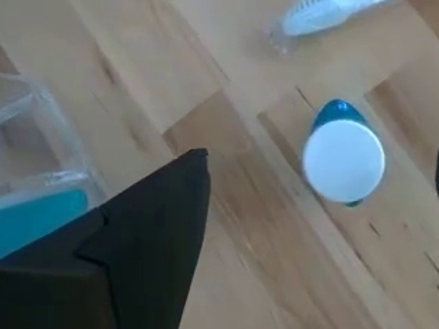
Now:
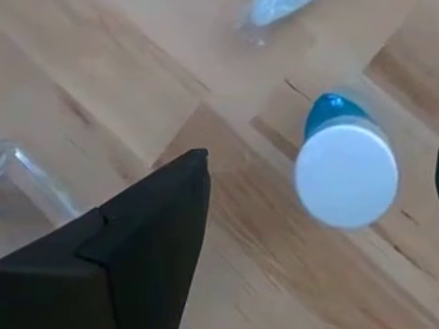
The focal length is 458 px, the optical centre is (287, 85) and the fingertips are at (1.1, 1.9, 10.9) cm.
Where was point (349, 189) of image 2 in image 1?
[345, 171]
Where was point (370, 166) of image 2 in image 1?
[366, 156]
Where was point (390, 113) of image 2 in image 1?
[379, 135]
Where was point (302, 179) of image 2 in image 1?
[310, 155]
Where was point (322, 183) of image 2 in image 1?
[325, 162]
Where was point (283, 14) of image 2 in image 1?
[310, 31]
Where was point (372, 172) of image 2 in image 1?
[366, 161]
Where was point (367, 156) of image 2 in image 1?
[365, 148]
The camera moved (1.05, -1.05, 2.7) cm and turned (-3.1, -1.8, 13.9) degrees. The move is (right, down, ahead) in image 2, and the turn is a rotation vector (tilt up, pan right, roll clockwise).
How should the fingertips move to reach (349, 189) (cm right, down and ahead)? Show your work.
In image 1: (345, 171)
Lens distortion: small
Corrected for the turn = (345, 171) rotated by (3.1, 1.8, -13.9) degrees = (375, 128)
Disparity in y = 128 - 189 = -61 px
Pixels from centre = 128 - 85 = 43 px
Depth = (focal length * move down - pixels from centre * move ahead) / disparity = (458 * (-1.05) - 43 * 2.7) / (-61) = (-480.9 - 116.1) / (-61) = -597 / (-61) = 9.8 cm
Right of the camera = (x - centre x) * depth / focal length = (349 - 287) * 9.8 / 458 = 1.3 cm
Down from the camera = (y - centre y) * depth / focal length = (189 - 85) * 9.8 / 458 = 2.2 cm
From the fingertips = (right, down, depth) - fingertips = (1.3, 2.2, 9.8) - (1.1, 1.9, 10.9) = (0.2, 0.3, -1.1) cm
If I closed now, would that point be between the fingertips? yes
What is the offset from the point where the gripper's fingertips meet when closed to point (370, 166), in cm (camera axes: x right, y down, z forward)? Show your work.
In image 1: (366, 156)
Lens distortion: small
Corrected for the turn = (366, 156) rotated by (3.1, 1.8, -13.9) degrees = (392, 109)
Disparity in y = 109 - 166 = -57 px
Pixels from centre = 109 - 85 = 24 px
Depth = (focal length * move down - pixels from centre * move ahead) / disparity = (458 * (-1.05) - 24 * 2.7) / (-57) = (-480.9 - 64.8) / (-57) = -545.7 / (-57) = 9.6 cm
Right of the camera = (x - centre x) * depth / focal length = (370 - 287) * 9.6 / 458 = 1.7 cm
Down from the camera = (y - centre y) * depth / focal length = (166 - 85) * 9.6 / 458 = 1.7 cm
From the fingertips = (right, down, depth) - fingertips = (1.7, 1.7, 9.6) - (1.1, 1.9, 10.9) = (0.6, -0.2, -1.3) cm
If I closed now, would that point be between the fingertips? yes
